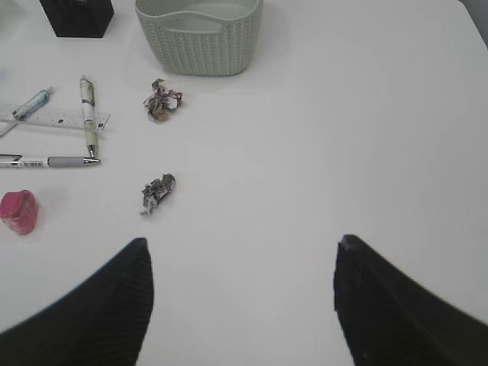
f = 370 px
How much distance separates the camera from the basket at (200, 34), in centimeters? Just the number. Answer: 44.6
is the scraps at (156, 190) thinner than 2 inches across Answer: Yes
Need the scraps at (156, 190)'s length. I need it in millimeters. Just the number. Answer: 46
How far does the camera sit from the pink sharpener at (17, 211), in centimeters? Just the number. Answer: 36.0
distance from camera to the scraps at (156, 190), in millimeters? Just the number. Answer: 388
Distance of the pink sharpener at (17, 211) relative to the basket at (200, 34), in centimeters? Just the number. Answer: 27.2
